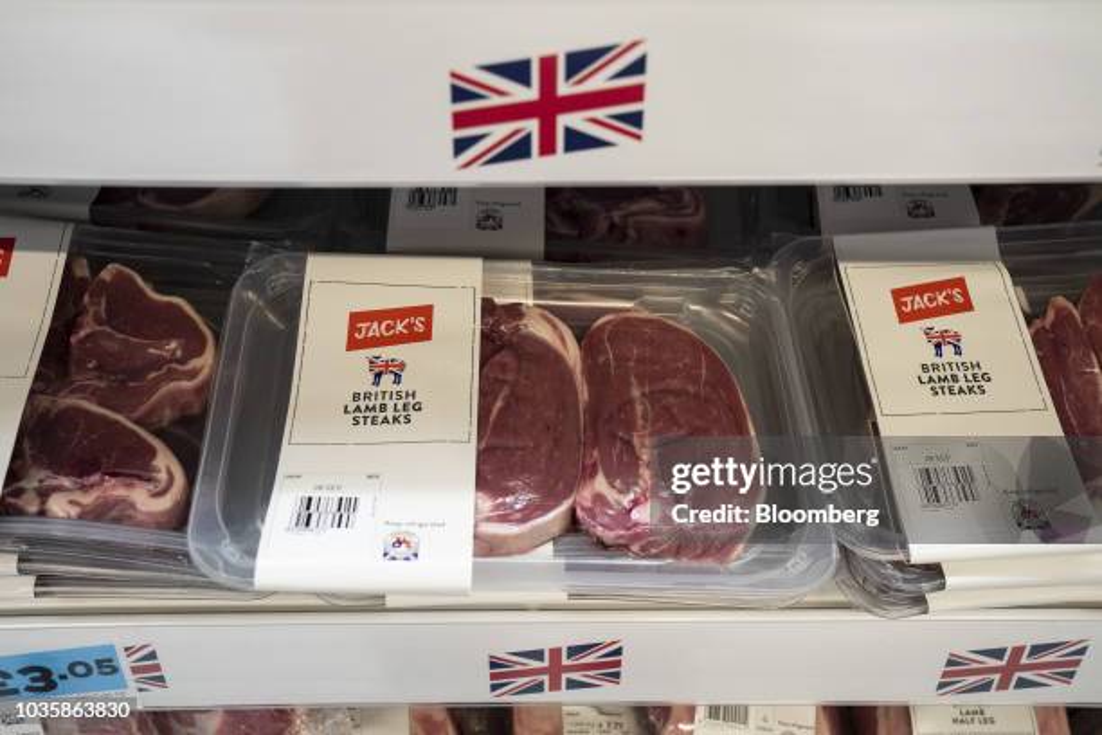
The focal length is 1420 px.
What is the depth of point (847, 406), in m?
0.629
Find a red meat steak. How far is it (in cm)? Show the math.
Pixel: (526, 429)
Edge pixels: (521, 552), (532, 307)
Size in the image = √((532 − 521)² + (552 − 307)²) = 245 px
Physical size ≈ 10.3 cm
Distance = focal length × physical size ÷ size in the image = 1420 × 10.3 ÷ 245 = 59.7 cm
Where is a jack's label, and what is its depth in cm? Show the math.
Pixel: (931, 299)
Edge pixels: (895, 305), (971, 294)
Size in the image = √((971 − 895)² + (305 − 294)²) = 77 px
Physical size ≈ 3.3 cm
Distance = focal length × physical size ÷ size in the image = 1420 × 3.3 ÷ 77 = 60.9 cm
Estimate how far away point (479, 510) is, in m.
0.572
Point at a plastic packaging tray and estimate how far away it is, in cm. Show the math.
Pixel: (573, 557)
Edge pixels: (211, 422), (794, 433)
Size in the image = √((794 − 211)² + (433 − 422)²) = 583 px
Physical size ≈ 25.6 cm
Distance = focal length × physical size ÷ size in the image = 1420 × 25.6 ÷ 583 = 62.4 cm
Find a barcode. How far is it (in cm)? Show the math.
Pixel: (325, 512)
Edge pixels: (292, 517), (359, 508)
Size in the image = √((359 − 292)² + (517 − 508)²) = 68 px
Physical size ≈ 2.6 cm
Distance = focal length × physical size ÷ size in the image = 1420 × 2.6 ÷ 68 = 54.3 cm
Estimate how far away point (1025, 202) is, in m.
0.710
